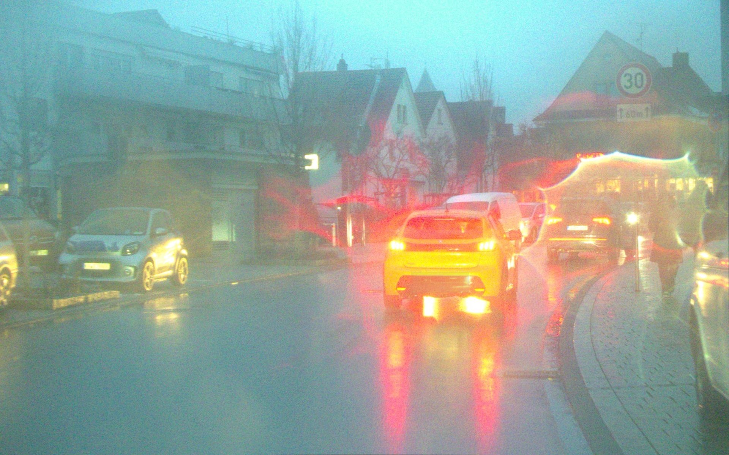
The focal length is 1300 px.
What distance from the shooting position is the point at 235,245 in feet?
125

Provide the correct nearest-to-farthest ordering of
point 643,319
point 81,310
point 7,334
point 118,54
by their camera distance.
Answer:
1. point 7,334
2. point 643,319
3. point 81,310
4. point 118,54

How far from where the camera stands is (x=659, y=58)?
815 inches

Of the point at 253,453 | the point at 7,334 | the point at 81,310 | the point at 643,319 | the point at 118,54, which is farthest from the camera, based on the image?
the point at 118,54

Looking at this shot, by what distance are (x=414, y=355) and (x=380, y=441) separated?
352 inches

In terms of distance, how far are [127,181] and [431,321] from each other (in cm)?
2179

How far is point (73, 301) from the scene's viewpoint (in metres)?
20.0

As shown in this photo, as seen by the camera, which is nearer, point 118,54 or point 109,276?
point 109,276

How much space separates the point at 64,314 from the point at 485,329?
6.10 metres

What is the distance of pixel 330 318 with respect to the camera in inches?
686

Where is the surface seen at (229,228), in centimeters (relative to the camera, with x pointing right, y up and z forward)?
(-384, -15, 3761)

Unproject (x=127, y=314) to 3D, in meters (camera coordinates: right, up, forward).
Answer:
(-4.17, -1.62, 23.08)

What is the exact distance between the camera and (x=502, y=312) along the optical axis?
57.0 ft

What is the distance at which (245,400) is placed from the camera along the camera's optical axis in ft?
33.4

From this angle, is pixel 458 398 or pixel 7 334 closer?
pixel 7 334

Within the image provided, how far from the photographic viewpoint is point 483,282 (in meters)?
17.4

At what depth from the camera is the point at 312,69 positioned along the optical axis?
3433cm

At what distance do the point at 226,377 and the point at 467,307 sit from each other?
6466 mm

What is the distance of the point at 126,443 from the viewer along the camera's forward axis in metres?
8.37

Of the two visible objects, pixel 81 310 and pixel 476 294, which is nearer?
pixel 476 294

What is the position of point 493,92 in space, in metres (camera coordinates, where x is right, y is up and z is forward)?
(4.72, 4.67, 46.96)

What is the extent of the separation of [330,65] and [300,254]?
505 cm

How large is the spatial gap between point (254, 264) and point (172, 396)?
75.4 feet
